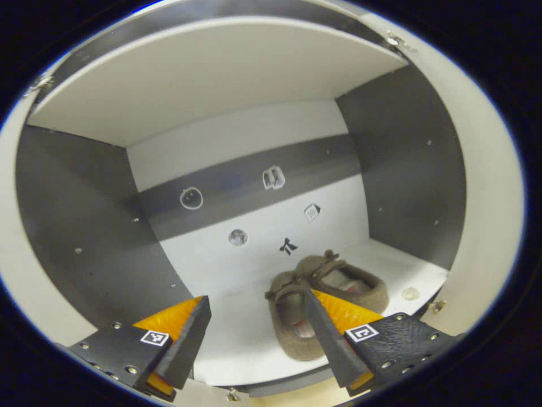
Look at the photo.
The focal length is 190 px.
I'd like to know which is nearer the camera: pixel 316,252 or pixel 358,303.

pixel 358,303

I'd like to know which is nearer the camera: pixel 163,88 or pixel 248,214.

pixel 163,88

I'd like to know which is nearer the camera: pixel 294,159 or pixel 236,115.

pixel 236,115

For this image, is pixel 214,201 less than 80 cm away from the camera?

yes

